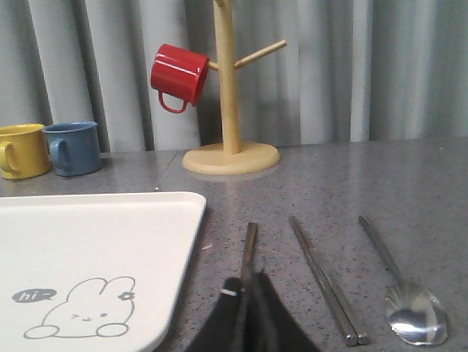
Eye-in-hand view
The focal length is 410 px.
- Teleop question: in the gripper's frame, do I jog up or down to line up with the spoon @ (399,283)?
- To aim directly at the spoon @ (399,283), the end effector must shift, in its own frame, down.
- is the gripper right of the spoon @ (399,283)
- no
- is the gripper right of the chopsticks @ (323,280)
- no
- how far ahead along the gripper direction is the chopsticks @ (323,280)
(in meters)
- It's 0.167 m.
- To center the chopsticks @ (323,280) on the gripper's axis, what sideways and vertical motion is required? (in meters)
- It's 0.057 m to the right and 0.097 m down in the gripper's frame.
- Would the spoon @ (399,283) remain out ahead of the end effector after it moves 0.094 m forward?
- yes
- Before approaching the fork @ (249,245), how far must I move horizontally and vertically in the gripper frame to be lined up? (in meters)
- The alignment correction needed for the fork @ (249,245) in the tool frame is 0.003 m to the right and 0.102 m down.
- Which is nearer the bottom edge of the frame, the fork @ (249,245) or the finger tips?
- The finger tips are closer to the bottom edge than the fork @ (249,245).
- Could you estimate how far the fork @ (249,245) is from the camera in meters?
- Estimated at 0.368 m.
